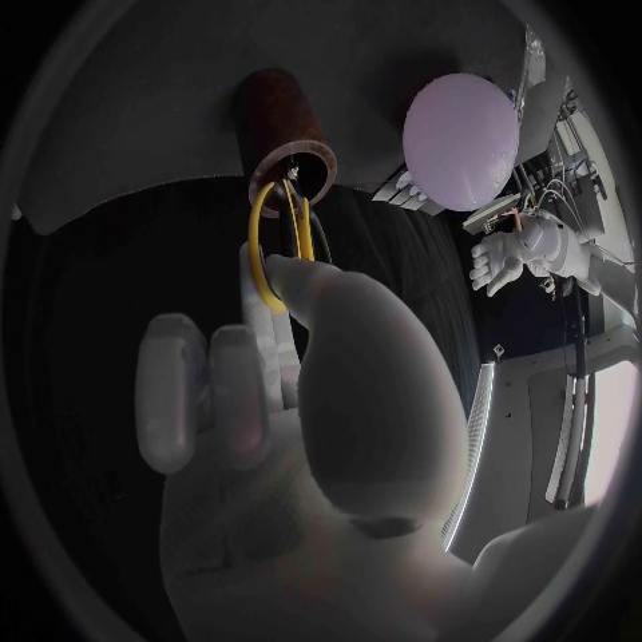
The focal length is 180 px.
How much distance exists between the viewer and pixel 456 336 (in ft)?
4.709

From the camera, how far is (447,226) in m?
1.949

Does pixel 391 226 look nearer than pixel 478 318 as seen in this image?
Yes

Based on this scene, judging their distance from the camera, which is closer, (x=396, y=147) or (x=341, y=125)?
(x=341, y=125)

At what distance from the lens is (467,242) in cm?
194.2

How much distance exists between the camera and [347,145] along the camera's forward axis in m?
0.242

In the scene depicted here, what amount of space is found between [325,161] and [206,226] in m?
0.487

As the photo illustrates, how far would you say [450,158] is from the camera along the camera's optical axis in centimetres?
14.6

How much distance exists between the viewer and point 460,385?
54.13 inches

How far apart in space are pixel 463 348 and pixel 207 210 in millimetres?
2240

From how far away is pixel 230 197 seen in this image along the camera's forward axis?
0.513m

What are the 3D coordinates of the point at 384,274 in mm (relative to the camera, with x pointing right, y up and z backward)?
(362, 191, -899)

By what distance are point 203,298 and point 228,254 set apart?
130mm

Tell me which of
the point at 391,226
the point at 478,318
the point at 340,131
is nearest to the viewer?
the point at 340,131

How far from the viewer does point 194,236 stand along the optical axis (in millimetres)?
442

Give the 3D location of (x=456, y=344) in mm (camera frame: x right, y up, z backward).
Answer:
(1350, -186, -1414)

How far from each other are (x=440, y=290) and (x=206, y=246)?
65.38 inches

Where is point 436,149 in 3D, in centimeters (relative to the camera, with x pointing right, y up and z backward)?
(14.7, 16.7, -15.2)

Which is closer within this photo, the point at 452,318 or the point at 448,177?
the point at 448,177

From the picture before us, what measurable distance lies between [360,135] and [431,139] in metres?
0.121

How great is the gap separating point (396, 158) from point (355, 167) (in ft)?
0.330

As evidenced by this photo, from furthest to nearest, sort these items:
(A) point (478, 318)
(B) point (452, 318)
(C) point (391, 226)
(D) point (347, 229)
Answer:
(A) point (478, 318), (B) point (452, 318), (C) point (391, 226), (D) point (347, 229)

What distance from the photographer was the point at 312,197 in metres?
0.178
